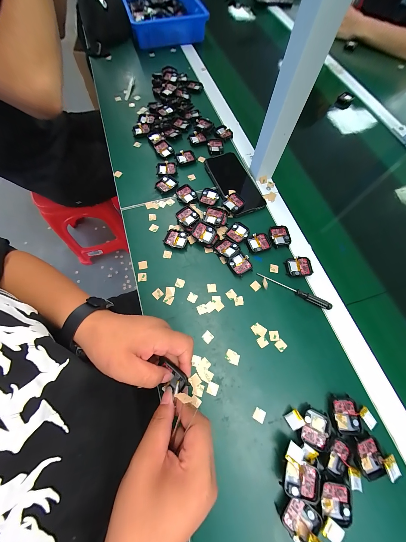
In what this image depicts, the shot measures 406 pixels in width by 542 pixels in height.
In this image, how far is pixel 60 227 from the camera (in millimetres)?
849

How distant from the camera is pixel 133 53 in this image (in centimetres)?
58.5

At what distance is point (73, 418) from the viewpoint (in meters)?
0.202

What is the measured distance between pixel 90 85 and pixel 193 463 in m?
1.599

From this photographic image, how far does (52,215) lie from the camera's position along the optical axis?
78.6 centimetres

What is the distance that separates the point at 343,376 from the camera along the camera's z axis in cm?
28.7

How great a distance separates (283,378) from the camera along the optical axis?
0.293 m

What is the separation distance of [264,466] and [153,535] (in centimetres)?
17.9

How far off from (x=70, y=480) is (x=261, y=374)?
247 millimetres

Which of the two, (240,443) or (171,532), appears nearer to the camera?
(171,532)

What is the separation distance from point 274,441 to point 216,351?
0.466ft

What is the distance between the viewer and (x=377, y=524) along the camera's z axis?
0.800ft

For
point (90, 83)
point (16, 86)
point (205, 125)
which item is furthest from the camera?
point (90, 83)

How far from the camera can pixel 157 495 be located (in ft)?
0.506

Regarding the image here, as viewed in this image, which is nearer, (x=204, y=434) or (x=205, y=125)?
(x=204, y=434)

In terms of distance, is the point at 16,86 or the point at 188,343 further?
the point at 16,86

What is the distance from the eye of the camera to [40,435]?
17.1 centimetres

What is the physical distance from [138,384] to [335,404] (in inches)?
10.90

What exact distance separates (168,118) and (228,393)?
599 millimetres

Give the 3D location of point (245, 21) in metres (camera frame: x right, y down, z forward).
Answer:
(0.239, -1.416, 1.084)

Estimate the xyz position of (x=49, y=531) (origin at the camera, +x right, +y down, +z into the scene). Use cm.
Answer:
(-12.2, 20.7, 15.2)

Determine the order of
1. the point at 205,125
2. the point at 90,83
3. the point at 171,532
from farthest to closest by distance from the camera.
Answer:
1. the point at 90,83
2. the point at 205,125
3. the point at 171,532

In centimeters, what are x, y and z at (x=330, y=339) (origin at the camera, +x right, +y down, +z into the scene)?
(20.3, 10.9, 30.4)
